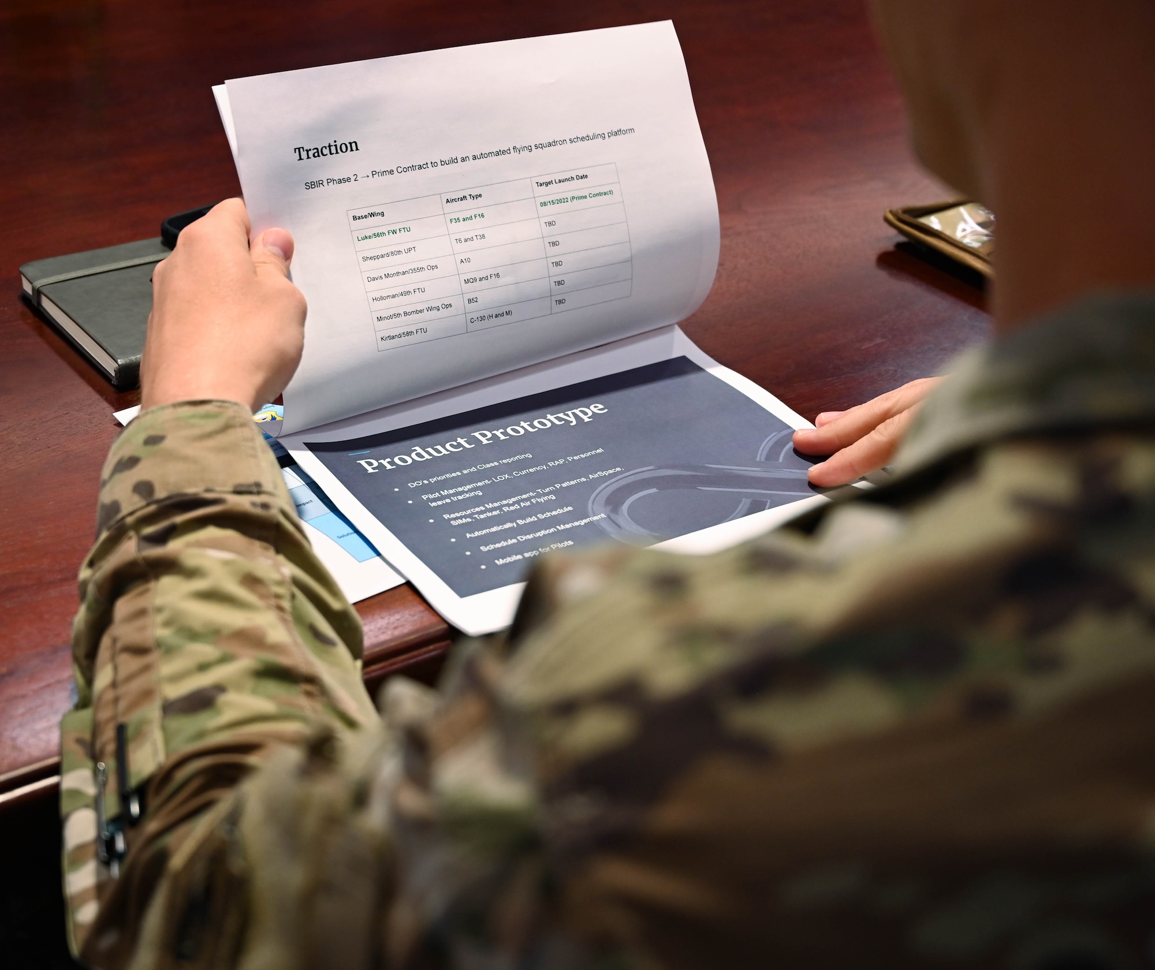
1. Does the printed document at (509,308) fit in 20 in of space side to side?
yes
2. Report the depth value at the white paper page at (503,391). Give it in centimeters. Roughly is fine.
103 cm
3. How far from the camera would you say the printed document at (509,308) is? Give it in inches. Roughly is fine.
40 in
